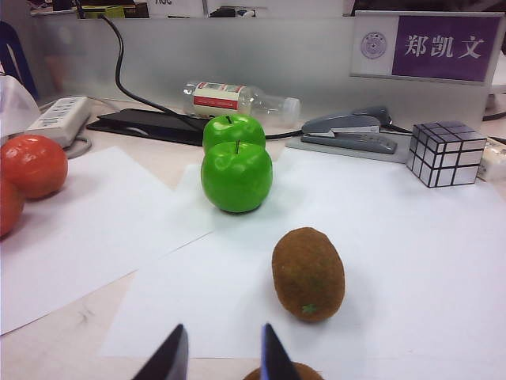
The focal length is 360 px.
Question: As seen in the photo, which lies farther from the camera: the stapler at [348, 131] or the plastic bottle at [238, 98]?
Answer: The plastic bottle.

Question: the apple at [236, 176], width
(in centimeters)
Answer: 7.5 cm.

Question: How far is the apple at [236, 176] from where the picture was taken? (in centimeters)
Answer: 36.2 cm.

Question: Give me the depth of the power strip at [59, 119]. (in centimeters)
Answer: 58.2 cm.

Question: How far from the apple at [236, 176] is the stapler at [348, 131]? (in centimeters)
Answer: 22.6 cm.

